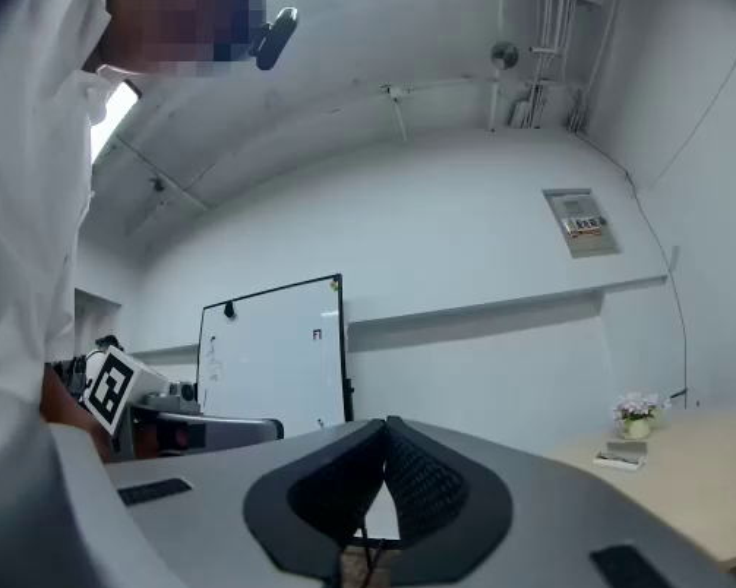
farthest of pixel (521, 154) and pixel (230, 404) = Pixel (521, 154).
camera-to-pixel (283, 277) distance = 1.60 m.
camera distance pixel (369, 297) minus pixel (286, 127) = -0.34 m.
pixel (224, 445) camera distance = 0.13 m.
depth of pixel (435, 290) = 1.24 m.
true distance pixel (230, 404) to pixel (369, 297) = 1.14 m.
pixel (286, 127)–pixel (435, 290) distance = 1.90 m.
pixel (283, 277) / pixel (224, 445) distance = 1.57 m.
